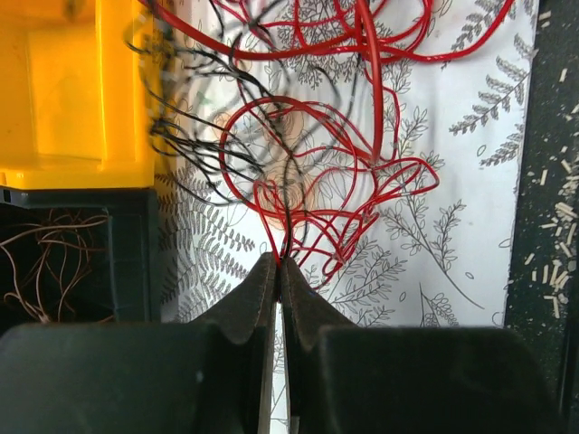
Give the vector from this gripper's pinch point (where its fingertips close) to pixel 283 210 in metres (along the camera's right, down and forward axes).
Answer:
(0.002, -0.024, 0.055)

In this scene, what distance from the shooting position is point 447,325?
17.4 centimetres

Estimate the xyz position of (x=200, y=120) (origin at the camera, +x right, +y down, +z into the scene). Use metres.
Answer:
(-0.051, -0.062, 0.222)

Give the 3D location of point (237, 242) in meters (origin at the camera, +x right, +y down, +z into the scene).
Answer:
(-0.028, 0.014, 0.224)

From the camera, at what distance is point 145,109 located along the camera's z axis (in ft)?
0.663

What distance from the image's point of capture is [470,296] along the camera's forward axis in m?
0.167

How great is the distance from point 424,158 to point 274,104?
0.086 meters

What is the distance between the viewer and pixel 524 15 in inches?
5.56

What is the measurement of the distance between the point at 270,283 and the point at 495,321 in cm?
12.0

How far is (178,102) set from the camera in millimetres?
228

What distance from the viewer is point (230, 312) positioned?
8.5 cm

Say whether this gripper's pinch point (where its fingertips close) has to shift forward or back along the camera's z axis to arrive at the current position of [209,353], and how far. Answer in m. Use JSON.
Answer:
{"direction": "back", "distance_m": 0.108}

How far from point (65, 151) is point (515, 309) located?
0.323m

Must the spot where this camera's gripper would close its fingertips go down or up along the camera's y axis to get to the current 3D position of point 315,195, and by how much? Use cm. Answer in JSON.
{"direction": "up", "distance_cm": 3.1}

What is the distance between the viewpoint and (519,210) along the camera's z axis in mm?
158

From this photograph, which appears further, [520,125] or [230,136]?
[230,136]

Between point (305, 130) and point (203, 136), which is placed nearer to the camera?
point (305, 130)

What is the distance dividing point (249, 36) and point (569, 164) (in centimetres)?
16.9

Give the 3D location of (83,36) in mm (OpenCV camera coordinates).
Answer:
(-143, -133, 253)

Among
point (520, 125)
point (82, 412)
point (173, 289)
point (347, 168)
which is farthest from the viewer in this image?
point (173, 289)

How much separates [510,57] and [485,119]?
2.6cm

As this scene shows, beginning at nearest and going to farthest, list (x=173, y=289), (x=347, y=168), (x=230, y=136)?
(x=347, y=168)
(x=230, y=136)
(x=173, y=289)

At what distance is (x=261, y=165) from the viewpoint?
0.208 meters

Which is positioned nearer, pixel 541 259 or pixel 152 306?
pixel 541 259

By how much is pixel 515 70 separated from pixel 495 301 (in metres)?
0.101

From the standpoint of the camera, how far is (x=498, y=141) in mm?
152

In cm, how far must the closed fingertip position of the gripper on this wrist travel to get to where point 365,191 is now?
6.4
